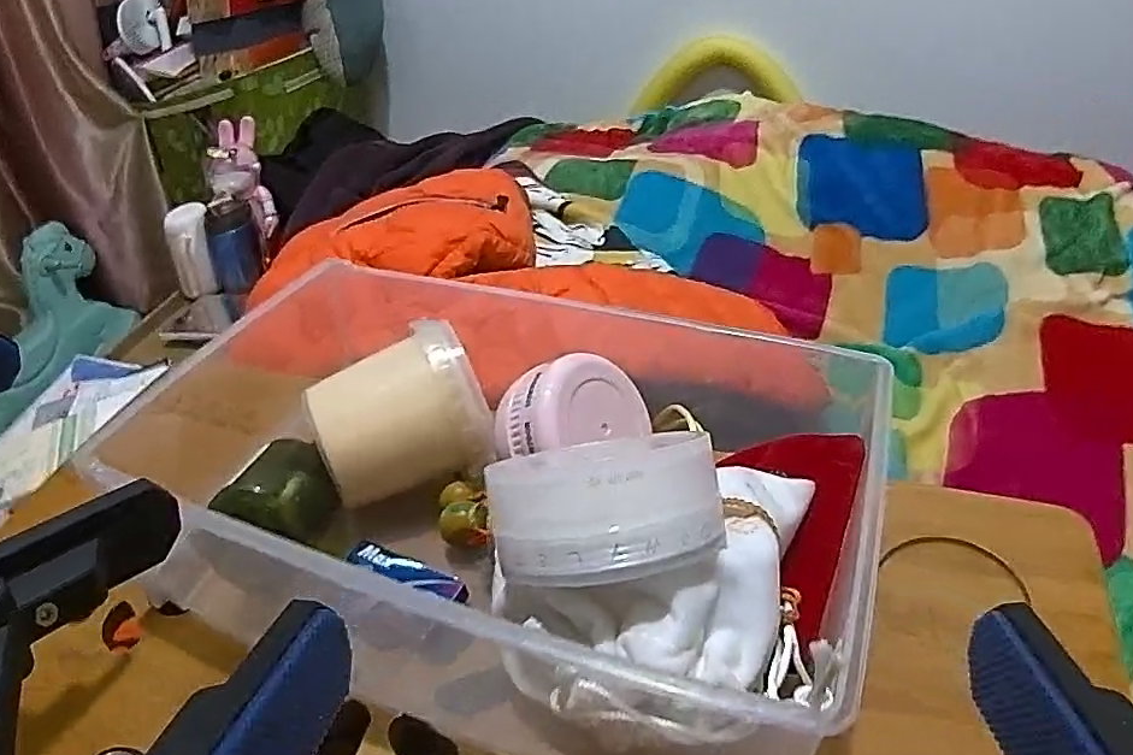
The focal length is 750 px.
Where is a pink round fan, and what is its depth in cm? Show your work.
Position in the image: (572, 412)
Endpoints: (496, 414), (639, 390)
Apparent span = √((639 - 496)² + (414 - 390)²) = 145 px
Physical span ≈ 5.7 cm
Distance = focal length × physical span / apparent span = 750 × 5.7 / 145 = 29.5 cm
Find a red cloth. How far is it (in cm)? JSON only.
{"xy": [825, 503], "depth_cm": 23.6}
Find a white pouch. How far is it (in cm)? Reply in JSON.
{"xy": [717, 605], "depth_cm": 19.0}
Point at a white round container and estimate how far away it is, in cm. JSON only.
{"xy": [608, 508], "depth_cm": 18.5}
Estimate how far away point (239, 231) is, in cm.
103.7
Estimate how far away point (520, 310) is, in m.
0.308
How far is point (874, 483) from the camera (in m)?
0.216
